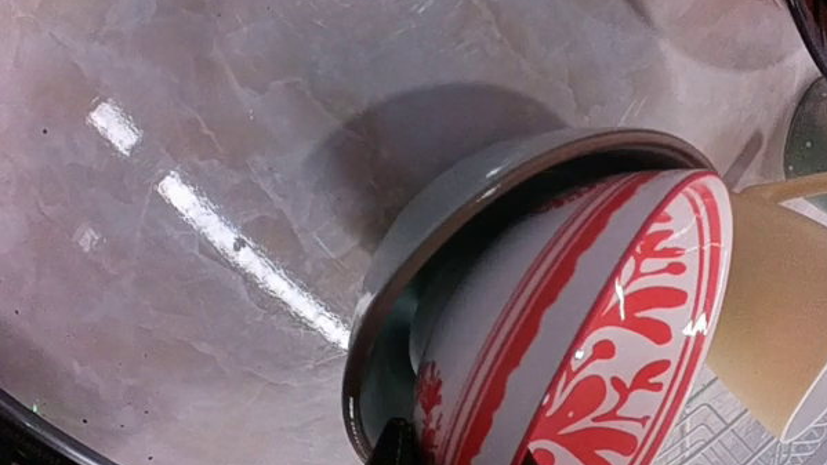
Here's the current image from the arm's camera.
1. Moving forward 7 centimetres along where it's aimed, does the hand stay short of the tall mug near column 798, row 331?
no
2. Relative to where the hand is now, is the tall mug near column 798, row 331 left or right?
Right, no doubt.
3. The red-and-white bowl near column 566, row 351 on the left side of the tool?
no
